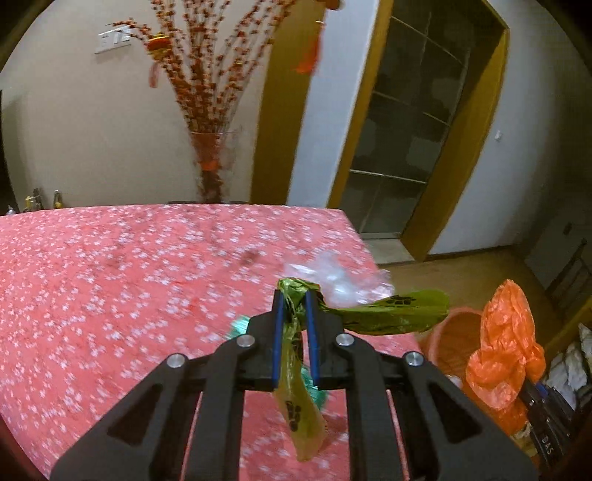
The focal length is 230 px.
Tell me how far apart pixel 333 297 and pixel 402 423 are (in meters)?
0.231

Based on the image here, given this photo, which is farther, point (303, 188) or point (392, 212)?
point (392, 212)

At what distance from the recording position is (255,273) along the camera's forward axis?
1.079 ft

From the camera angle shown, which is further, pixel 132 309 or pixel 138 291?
pixel 138 291

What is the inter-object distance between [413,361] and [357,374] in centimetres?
2.2

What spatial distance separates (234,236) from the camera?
382 millimetres

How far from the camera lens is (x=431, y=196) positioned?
4.830 ft

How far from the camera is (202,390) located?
0.061m

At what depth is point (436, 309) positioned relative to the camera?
10.1cm

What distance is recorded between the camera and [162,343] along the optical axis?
0.214 metres

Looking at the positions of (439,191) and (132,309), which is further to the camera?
(439,191)

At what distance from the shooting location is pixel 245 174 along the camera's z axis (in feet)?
2.851

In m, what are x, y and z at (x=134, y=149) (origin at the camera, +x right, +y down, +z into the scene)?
(-0.622, -0.360, 0.671)

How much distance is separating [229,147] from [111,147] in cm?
60.8

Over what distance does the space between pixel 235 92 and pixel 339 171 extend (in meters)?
0.627

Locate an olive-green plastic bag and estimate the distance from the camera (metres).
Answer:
(392,316), 0.103 metres

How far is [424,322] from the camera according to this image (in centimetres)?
10.1

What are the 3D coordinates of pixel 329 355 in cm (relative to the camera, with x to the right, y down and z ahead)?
(1.2, 3.9, 7.1)
